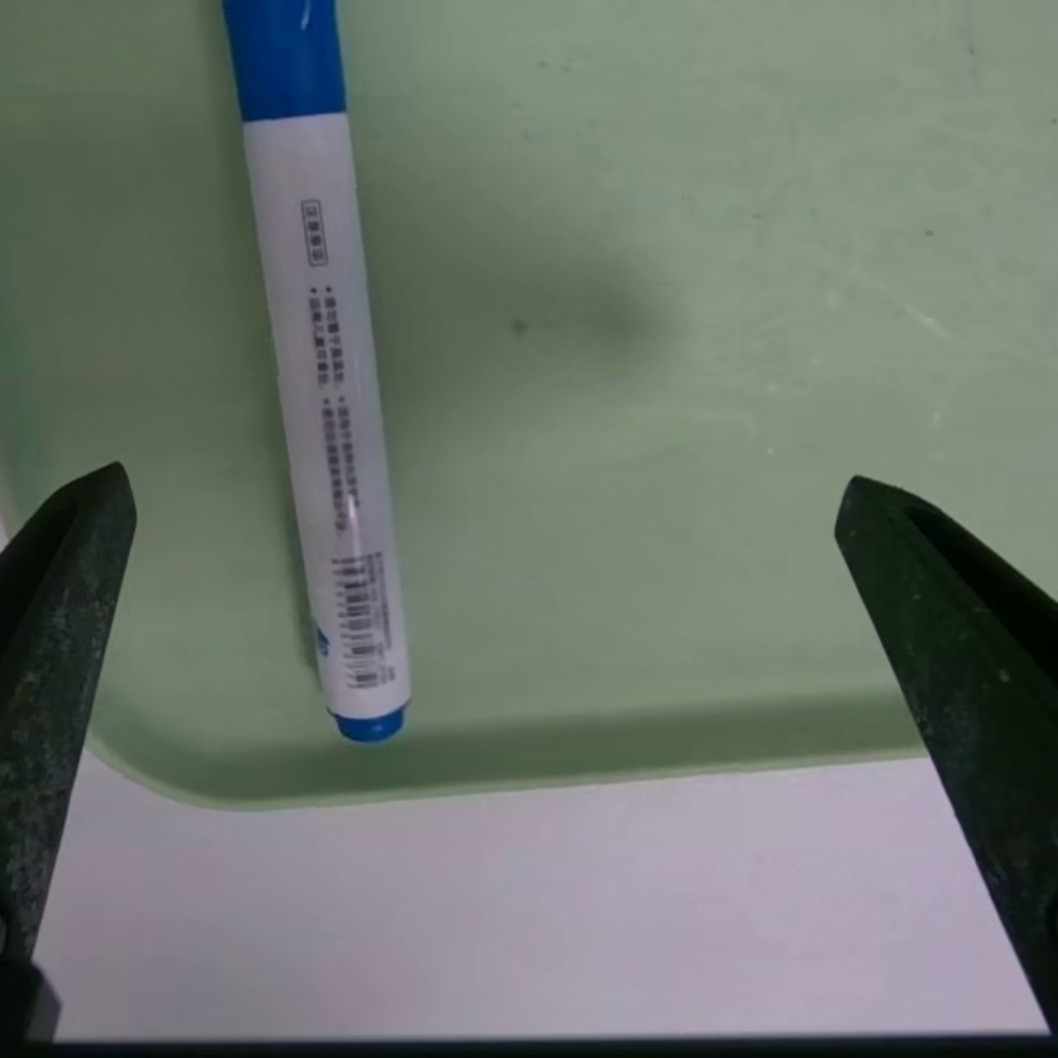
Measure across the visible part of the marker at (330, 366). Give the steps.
True span ≈ 1.5 cm
Opposite edges: (278, 374), (376, 360)
Span in pixels = √((376 - 278)² + (374 - 360)²) = 99 px
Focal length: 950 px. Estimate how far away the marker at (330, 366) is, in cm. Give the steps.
Depth = focal length × true span / span in pixels = 950 × 1.5 / 99 = 14.4 cm
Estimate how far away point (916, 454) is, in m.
0.170
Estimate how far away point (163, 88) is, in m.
0.144
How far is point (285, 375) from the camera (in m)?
0.149
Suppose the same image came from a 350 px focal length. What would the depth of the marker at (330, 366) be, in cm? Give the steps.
Depth = focal length × true span / span in pixels = 350 × 1.5 / 99 = 5.3 cm
